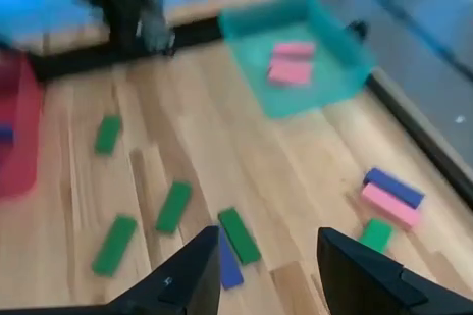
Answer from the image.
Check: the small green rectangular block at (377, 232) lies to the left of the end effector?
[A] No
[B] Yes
A

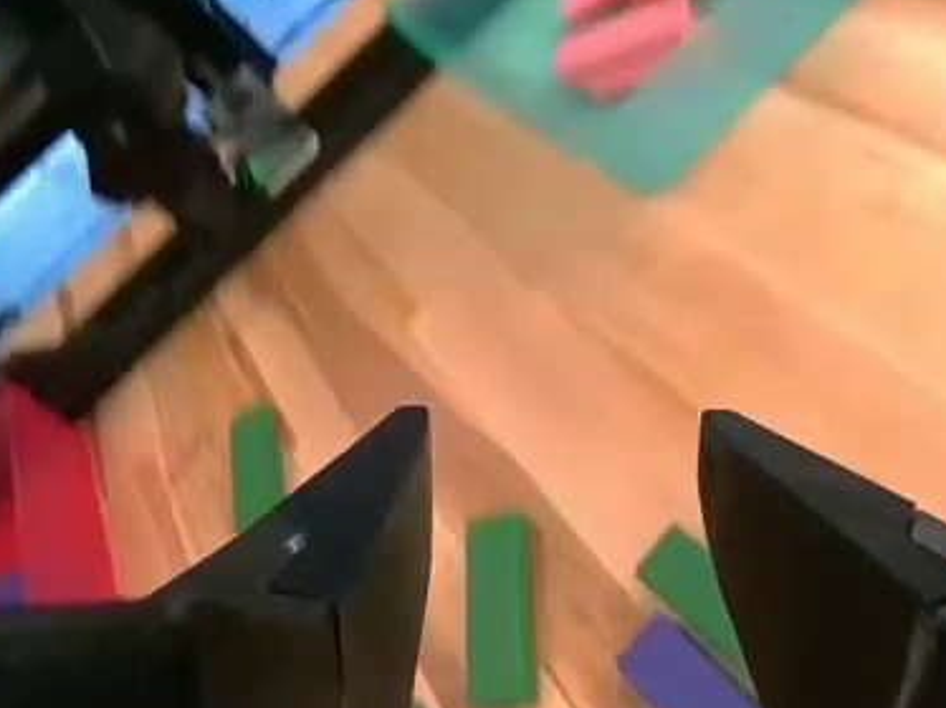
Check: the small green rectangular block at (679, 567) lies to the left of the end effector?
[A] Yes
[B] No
B

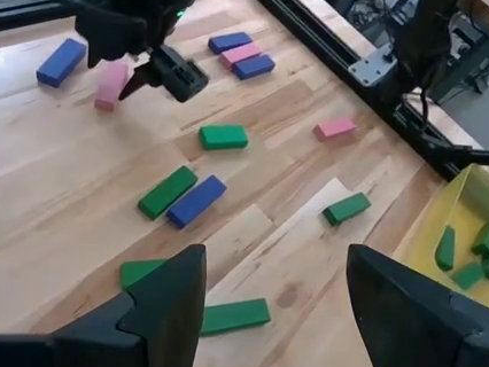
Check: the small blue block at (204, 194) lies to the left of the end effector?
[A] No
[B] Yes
B

